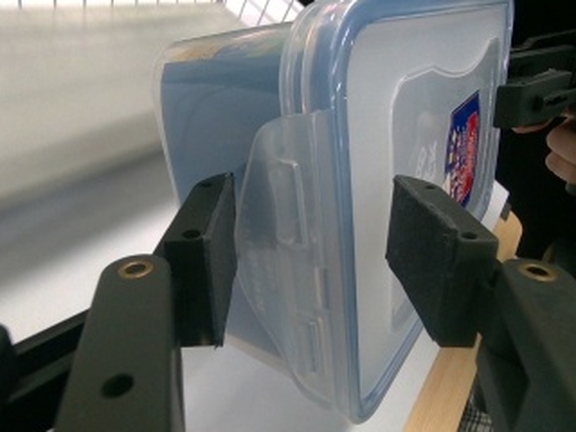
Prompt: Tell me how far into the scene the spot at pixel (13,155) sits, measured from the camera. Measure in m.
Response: 0.217 metres.

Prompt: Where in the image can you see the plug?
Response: I can't tell, because I don't see any plug.

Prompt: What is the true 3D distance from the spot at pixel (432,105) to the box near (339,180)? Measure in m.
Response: 0.096 metres.

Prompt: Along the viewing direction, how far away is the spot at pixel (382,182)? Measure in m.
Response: 0.142 metres.

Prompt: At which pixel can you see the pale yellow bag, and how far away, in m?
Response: This photo doesn't show any pale yellow bag.

